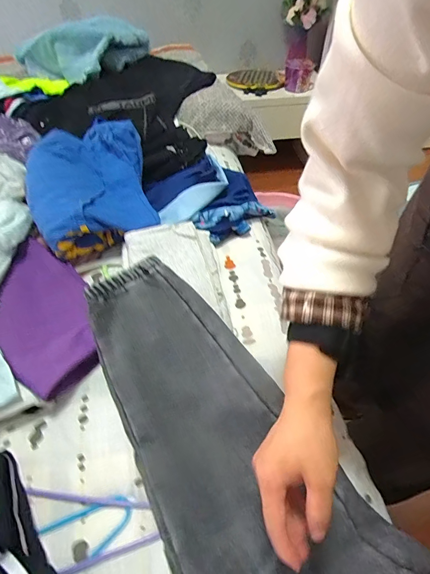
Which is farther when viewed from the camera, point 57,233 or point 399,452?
point 399,452

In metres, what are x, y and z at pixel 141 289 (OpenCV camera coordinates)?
(-0.098, 0.004, 0.459)

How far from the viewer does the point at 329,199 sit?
0.282m

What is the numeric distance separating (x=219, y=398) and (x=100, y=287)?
211 millimetres

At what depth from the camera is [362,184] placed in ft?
0.871

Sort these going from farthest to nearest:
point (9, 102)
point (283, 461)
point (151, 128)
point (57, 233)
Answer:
point (9, 102), point (151, 128), point (57, 233), point (283, 461)

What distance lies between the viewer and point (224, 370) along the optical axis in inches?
16.57

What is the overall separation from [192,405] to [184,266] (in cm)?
21.6

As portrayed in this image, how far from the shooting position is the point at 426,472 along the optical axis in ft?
2.019

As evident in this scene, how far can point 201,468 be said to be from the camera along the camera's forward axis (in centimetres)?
38.1

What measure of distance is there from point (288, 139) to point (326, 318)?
65.07 inches

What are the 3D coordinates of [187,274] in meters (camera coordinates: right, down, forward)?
(-0.043, -0.019, 0.527)

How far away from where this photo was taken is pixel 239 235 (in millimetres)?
660

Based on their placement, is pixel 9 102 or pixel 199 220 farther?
pixel 9 102

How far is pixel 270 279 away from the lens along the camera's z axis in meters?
0.601

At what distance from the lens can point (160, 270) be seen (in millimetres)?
465

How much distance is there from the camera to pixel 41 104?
2.767 feet

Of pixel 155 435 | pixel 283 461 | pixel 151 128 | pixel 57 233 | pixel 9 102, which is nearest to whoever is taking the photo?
pixel 283 461

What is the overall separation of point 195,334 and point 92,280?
0.838 ft

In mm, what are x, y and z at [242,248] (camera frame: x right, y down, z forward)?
(51, -73, 648)

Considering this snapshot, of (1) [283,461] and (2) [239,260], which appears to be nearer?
(1) [283,461]

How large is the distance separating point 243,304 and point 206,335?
128mm

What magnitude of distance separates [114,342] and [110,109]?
0.562 meters
